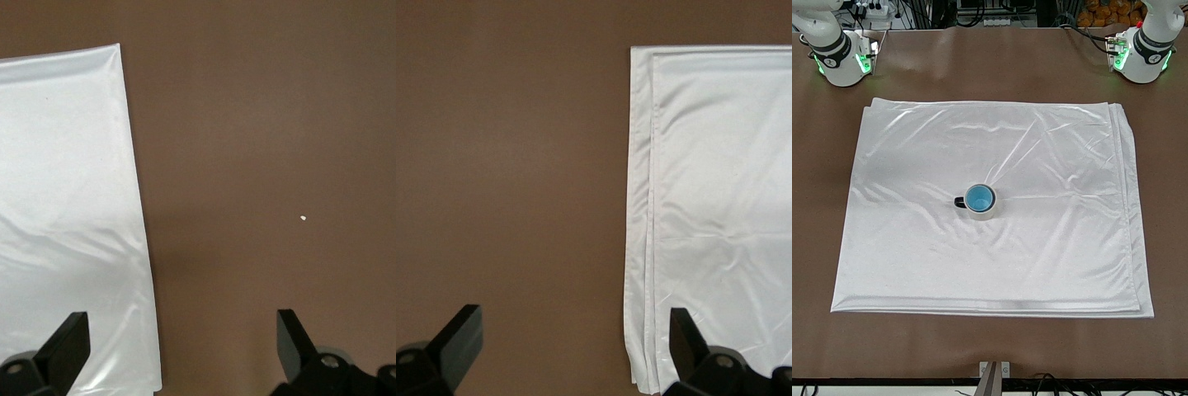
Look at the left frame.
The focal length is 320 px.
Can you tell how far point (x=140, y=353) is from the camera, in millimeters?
645 mm from the camera.
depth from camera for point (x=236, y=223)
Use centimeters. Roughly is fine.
61 cm or so.
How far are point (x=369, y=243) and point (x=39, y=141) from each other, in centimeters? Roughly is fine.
approx 66 cm
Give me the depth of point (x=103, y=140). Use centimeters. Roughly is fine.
It's 60 cm away.
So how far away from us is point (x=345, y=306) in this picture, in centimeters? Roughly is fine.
About 62 cm from the camera.
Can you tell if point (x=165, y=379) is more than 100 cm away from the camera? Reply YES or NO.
NO
